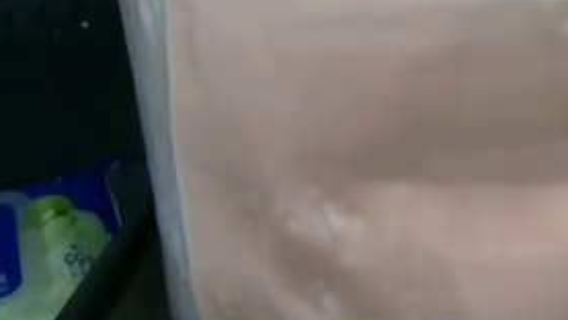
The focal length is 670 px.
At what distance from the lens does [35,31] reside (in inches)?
20.05

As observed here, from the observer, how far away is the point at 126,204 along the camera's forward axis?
1.405 ft

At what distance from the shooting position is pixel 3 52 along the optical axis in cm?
51.0

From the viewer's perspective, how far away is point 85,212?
39.8 centimetres

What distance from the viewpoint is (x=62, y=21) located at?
51.1 cm
